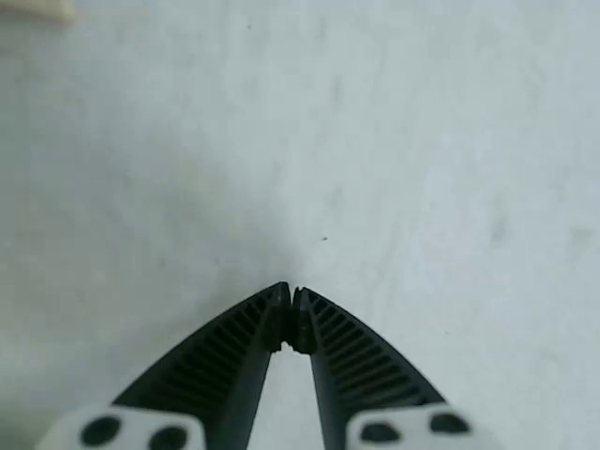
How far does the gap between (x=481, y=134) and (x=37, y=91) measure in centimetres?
15.0

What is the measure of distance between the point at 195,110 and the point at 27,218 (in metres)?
0.059

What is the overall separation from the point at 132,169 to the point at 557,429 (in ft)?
0.702

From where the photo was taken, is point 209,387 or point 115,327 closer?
point 209,387

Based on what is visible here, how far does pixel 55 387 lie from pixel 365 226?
114 millimetres

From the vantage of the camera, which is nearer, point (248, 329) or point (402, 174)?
point (248, 329)

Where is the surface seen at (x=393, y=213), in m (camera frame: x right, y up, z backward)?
(0.031, 0.004, -0.157)

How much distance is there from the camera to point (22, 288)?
127 millimetres

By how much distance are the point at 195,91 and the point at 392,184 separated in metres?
0.075

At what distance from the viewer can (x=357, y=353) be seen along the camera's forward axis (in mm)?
97

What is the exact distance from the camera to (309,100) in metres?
0.142

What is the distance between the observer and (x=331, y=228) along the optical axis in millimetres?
151

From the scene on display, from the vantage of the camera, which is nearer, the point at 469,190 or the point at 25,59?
the point at 25,59

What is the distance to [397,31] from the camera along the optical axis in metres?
0.148

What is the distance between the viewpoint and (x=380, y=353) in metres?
0.097

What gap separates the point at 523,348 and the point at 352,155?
11.5 cm

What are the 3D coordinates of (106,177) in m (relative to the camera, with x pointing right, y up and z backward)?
(-0.061, 0.014, -0.129)

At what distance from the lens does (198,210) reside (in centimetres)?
13.7

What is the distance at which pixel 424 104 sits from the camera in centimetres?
15.4

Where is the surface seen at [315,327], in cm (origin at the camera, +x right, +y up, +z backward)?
(0.2, -2.6, -10.7)

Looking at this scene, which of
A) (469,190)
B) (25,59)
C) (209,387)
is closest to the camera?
(209,387)

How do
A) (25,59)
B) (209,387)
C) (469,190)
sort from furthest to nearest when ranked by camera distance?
(469,190) → (25,59) → (209,387)

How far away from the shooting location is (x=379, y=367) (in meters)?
0.093
